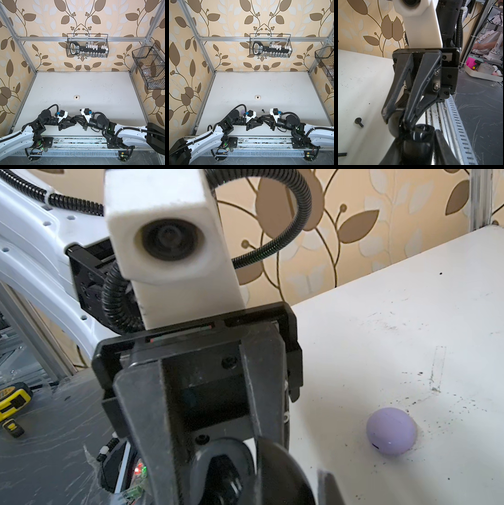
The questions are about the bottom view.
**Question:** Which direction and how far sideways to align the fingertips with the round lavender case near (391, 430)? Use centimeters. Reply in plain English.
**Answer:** That's 10.7 cm right.

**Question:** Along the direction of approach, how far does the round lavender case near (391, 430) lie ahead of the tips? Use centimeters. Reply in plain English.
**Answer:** 16.9 cm ahead.

